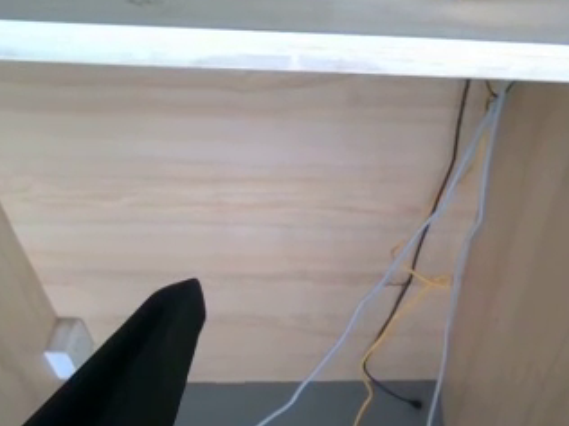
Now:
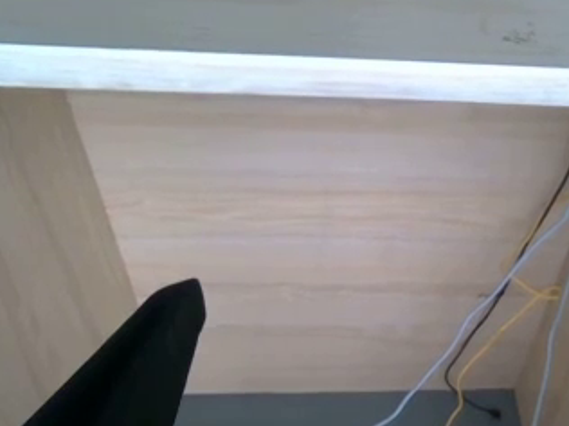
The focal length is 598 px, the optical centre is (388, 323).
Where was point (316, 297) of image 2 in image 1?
[221, 285]
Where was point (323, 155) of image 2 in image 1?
[203, 141]
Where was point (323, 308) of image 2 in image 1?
[230, 296]
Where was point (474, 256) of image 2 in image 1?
[373, 243]
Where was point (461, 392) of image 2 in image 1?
[378, 383]
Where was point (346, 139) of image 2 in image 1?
[224, 124]
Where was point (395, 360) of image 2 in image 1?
[312, 349]
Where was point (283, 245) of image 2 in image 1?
[179, 232]
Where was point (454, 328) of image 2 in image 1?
[366, 317]
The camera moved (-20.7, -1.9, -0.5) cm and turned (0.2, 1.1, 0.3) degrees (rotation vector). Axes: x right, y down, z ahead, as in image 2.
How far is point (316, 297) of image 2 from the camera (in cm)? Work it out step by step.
Same point in image 1: (221, 285)
Lens distortion: small
Corrected for the turn = (221, 285) rotated by (-0.2, -1.1, -0.3) degrees = (208, 288)
Disparity in x = 208 - 316 = -108 px
Pixels from centre = 208 - 388 = -180 px
Depth = (focal length * move right - pixels from centre * move ahead) / disparity = (598 * (-20.7) - (-180) * (-0.5)) / (-108) = (-12378.6 - 90) / (-108) = -12468.6 / (-108) = 115.5 cm
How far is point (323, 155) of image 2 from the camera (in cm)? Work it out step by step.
Same point in image 1: (203, 141)
Lens distortion: small
Corrected for the turn = (203, 141) rotated by (-0.2, -1.1, -0.3) degrees = (190, 143)
Disparity in x = 190 - 323 = -133 px
Pixels from centre = 190 - 388 = -198 px
Depth = (focal length * move right - pixels from centre * move ahead) / disparity = (598 * (-20.7) - (-198) * (-0.5)) / (-133) = (-12378.6 - 99) / (-133) = -12477.6 / (-133) = 93.8 cm
